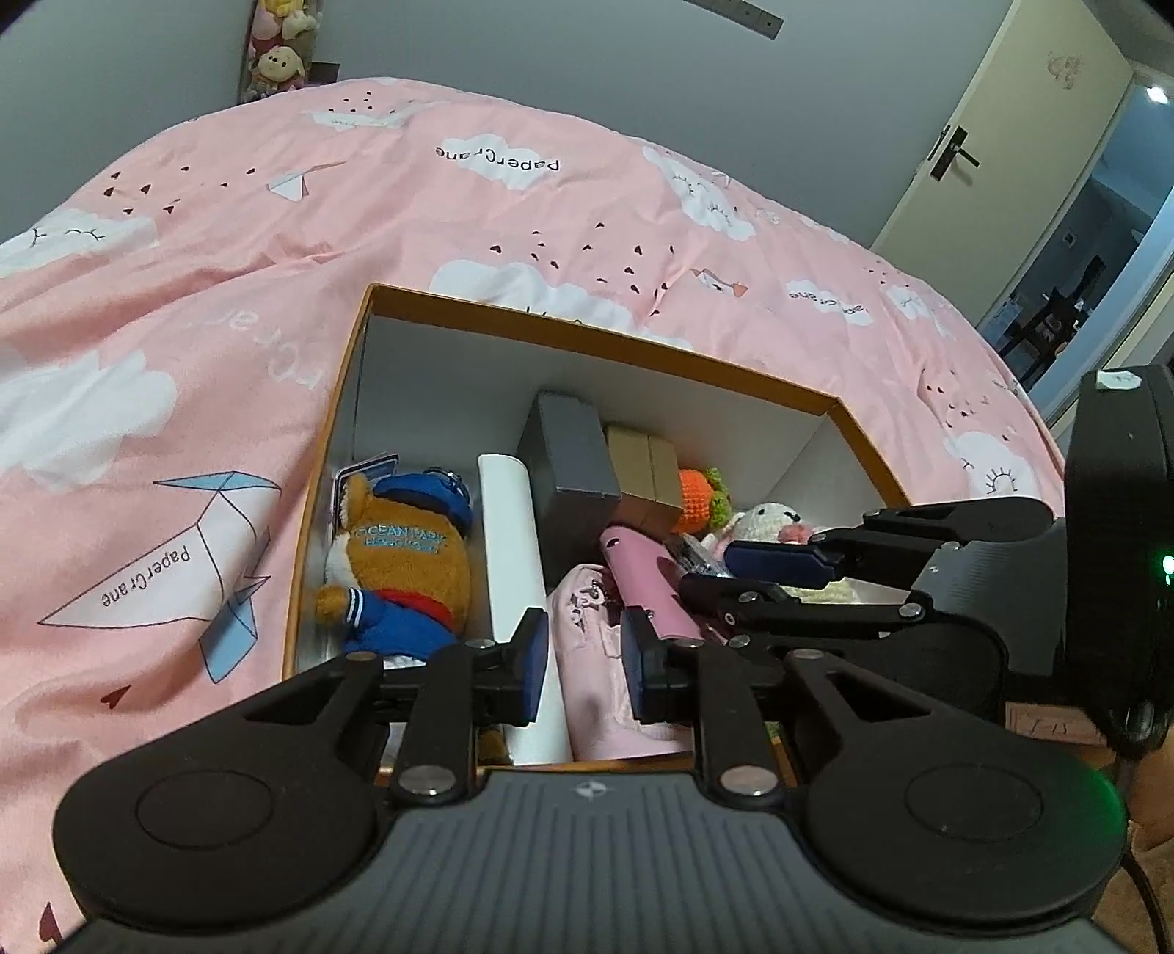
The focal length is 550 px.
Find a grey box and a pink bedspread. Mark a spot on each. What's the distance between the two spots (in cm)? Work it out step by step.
Grey box: pixel (564, 455), depth ≈ 25.8 cm
Pink bedspread: pixel (181, 306), depth ≈ 25.0 cm
Offset across the image ≈ 25.4 cm
Depth offset = 25.8 - 25.0 = 0.8 cm
Total distance = √(offset across the image² + depth offset²) = √(25.4² + 0.8²) = 25.4 cm
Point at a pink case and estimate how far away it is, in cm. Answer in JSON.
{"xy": [642, 568], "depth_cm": 24.0}
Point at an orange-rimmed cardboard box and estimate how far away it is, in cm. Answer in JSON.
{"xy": [438, 382], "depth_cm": 27.2}
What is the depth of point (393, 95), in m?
0.810
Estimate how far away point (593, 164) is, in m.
0.679
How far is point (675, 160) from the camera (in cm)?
83.8
